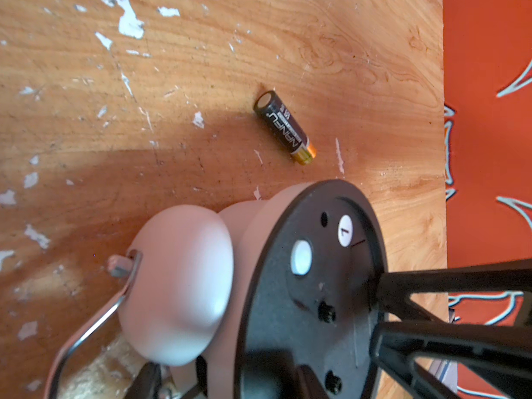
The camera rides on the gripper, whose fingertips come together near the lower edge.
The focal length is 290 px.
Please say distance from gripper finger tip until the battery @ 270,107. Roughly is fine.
approx. 12 cm

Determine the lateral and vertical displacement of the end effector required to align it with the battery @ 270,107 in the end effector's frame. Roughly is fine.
right by 2 cm, up by 7 cm

